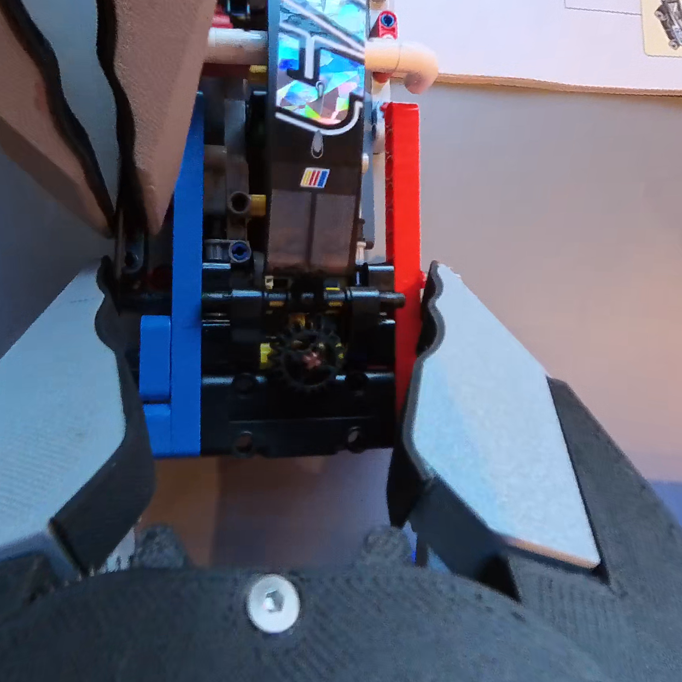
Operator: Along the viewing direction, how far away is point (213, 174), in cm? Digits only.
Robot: 12.6
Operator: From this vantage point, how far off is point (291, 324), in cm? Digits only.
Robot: 12.1
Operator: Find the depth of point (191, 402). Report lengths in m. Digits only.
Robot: 0.116
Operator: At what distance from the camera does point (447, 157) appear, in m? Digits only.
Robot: 0.189
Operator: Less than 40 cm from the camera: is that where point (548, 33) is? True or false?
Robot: True.
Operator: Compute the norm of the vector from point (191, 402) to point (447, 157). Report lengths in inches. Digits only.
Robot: 5.8
